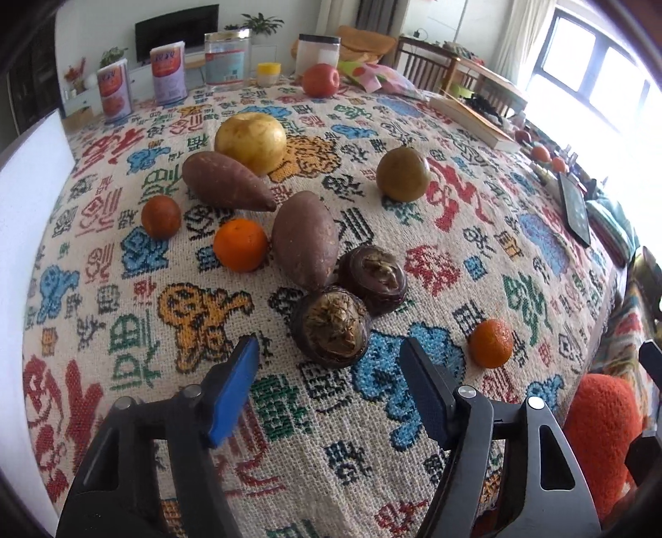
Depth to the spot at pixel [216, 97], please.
approximately 34.1 centimetres
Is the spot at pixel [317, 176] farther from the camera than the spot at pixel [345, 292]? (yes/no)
yes
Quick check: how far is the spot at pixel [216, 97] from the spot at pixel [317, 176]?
approximately 31.2 centimetres
